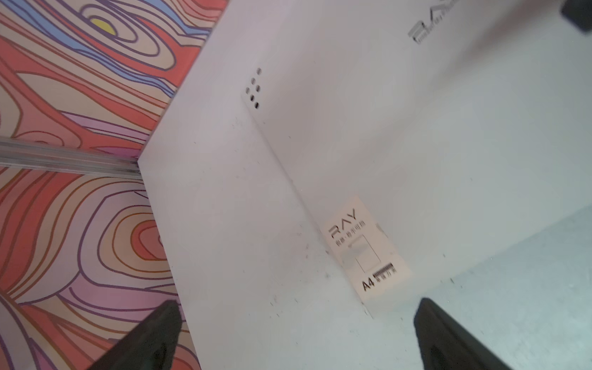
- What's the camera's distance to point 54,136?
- 45.5cm
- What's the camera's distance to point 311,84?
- 29.9cm
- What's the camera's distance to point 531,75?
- 18.8cm
